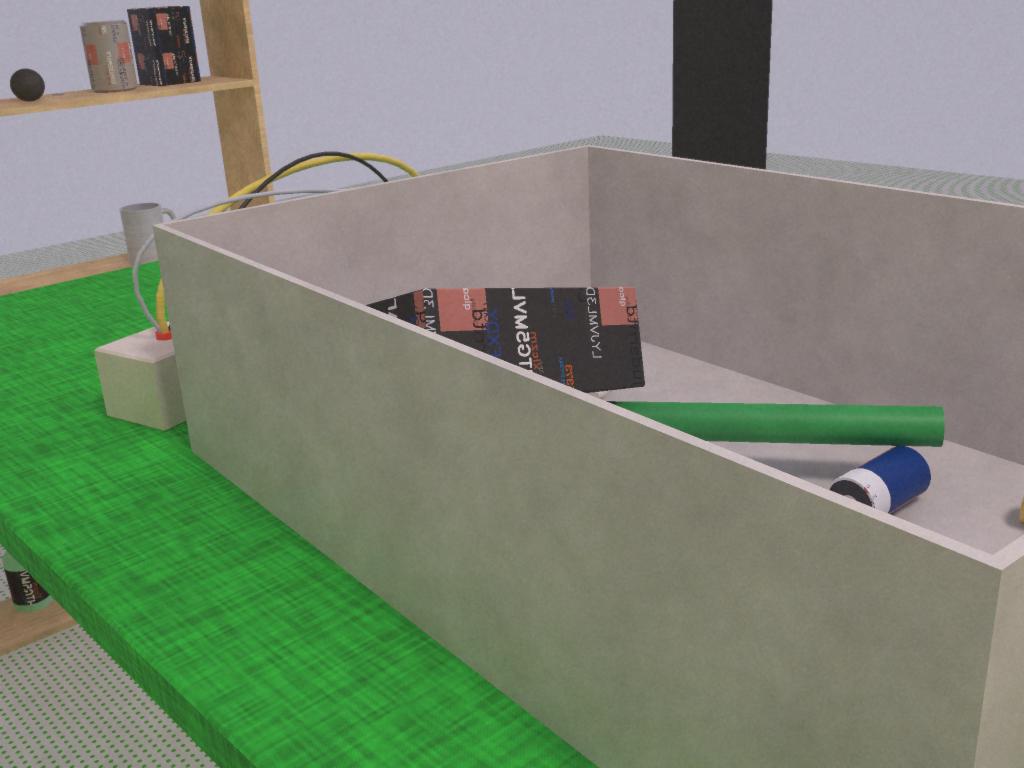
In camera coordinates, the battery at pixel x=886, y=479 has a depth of 0.619 m.
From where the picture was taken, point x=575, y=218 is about 0.951 m away.
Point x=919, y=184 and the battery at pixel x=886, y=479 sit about 4.778 m from each other.
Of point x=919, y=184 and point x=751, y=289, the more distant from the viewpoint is point x=919, y=184.
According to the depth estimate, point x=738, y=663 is 0.366 m from the camera.
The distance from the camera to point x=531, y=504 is 0.442 m.
